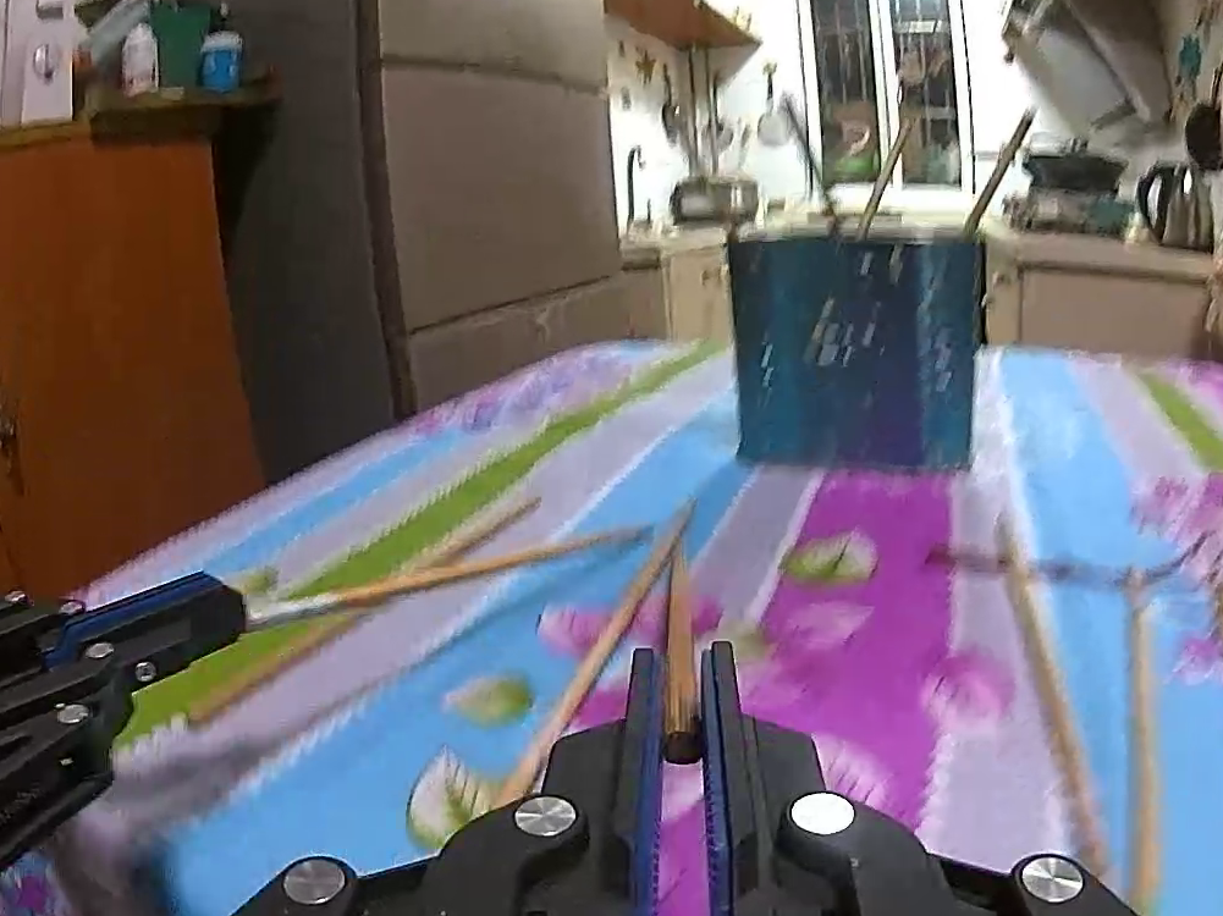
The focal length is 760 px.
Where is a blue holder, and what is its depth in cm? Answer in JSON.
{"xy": [852, 335], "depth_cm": 41.1}
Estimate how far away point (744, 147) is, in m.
3.317
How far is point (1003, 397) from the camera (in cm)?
56.2
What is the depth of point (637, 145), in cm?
280.5
